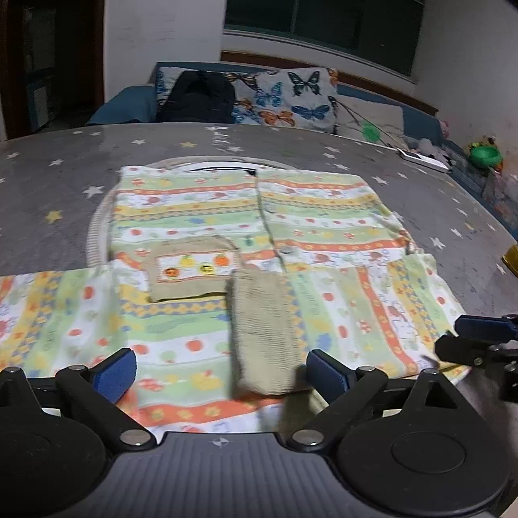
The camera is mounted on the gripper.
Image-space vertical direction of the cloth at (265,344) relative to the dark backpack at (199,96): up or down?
Down
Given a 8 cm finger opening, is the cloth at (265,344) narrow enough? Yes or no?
Yes
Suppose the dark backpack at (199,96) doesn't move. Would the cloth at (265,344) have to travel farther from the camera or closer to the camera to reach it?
Farther
